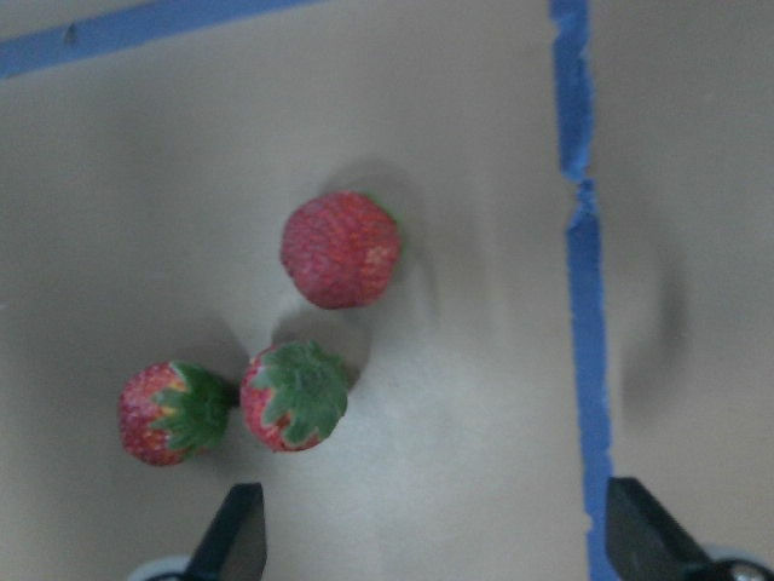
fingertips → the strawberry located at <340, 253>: 8 centimeters
